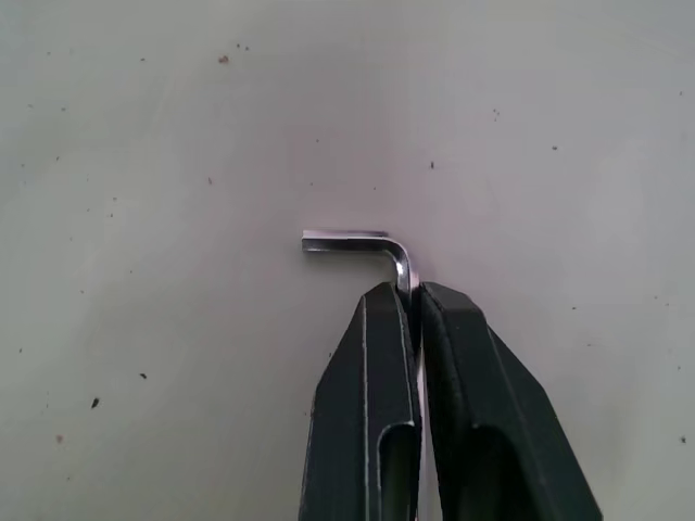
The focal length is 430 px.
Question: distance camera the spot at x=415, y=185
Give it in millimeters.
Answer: ~108 millimeters

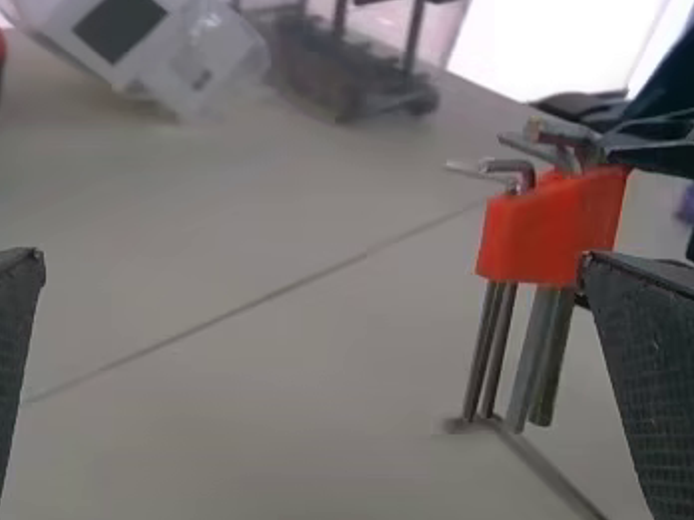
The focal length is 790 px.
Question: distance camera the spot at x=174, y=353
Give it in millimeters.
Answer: ~329 millimeters

